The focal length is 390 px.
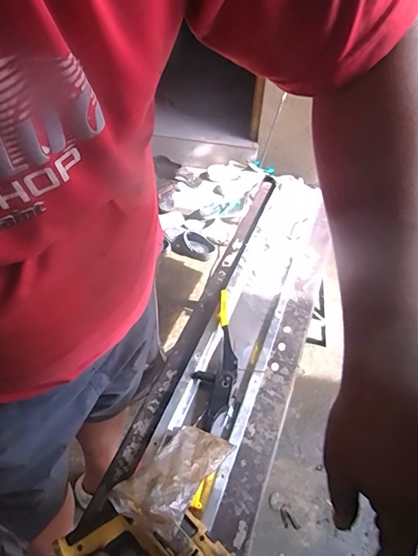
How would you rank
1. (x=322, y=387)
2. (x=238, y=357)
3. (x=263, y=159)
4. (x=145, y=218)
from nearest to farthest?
(x=145, y=218) → (x=238, y=357) → (x=322, y=387) → (x=263, y=159)

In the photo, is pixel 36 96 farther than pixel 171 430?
No

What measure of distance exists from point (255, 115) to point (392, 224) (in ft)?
5.79

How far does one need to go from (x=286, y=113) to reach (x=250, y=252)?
42.17 inches

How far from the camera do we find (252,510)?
2.202ft

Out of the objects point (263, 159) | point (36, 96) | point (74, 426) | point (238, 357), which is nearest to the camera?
point (36, 96)

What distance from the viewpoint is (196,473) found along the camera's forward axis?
0.62 m

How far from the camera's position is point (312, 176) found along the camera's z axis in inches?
76.64

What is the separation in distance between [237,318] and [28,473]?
0.54 metres

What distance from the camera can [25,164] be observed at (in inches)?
8.14

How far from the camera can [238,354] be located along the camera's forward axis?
0.85 metres

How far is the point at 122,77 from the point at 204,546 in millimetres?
626

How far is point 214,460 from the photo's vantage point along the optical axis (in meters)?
0.65

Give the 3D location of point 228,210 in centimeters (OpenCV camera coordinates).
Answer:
(9.4, -32.3, 188.0)

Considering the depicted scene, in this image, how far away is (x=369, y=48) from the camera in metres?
0.24

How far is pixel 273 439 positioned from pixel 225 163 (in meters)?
1.50

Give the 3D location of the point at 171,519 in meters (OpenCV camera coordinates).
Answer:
(-0.052, 0.333, 0.542)

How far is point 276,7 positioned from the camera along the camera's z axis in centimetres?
21.8

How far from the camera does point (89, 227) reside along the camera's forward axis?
0.30 metres

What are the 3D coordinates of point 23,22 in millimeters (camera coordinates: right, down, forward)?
(-75, -104, 159)

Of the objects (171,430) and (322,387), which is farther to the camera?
(322,387)

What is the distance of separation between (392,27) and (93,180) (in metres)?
0.20

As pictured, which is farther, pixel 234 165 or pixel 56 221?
pixel 234 165
